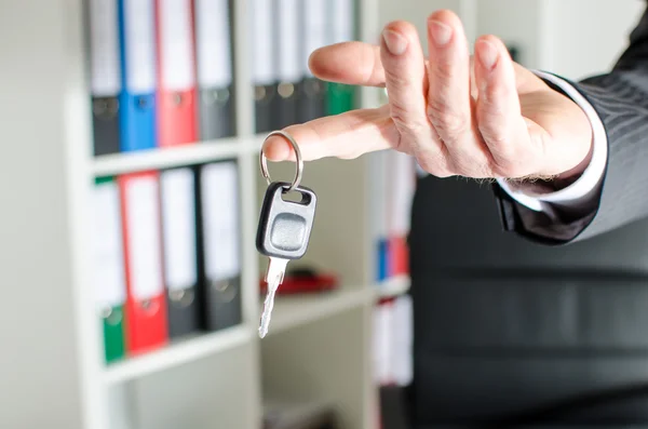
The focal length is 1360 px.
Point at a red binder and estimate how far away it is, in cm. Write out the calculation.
Location: (144, 263)
Edge pixels: (139, 174), (146, 349)
Size in the image = sqrt((146 - 139)**2 + (349 - 174)**2) = 175 px
Real size ~ 31.4 cm
Distance = focal length * real size / size in the image = 1360 * 31.4 / 175 = 244.0 cm
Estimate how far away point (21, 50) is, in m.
2.19
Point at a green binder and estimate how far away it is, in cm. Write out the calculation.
Location: (112, 264)
Edge pixels: (106, 177), (115, 359)
Size in the image = sqrt((115 - 106)**2 + (359 - 177)**2) = 182 px
Real size ~ 31.6 cm
Distance = focal length * real size / size in the image = 1360 * 31.6 / 182 = 236.1 cm
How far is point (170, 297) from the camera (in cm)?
253.1
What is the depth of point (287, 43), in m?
2.69
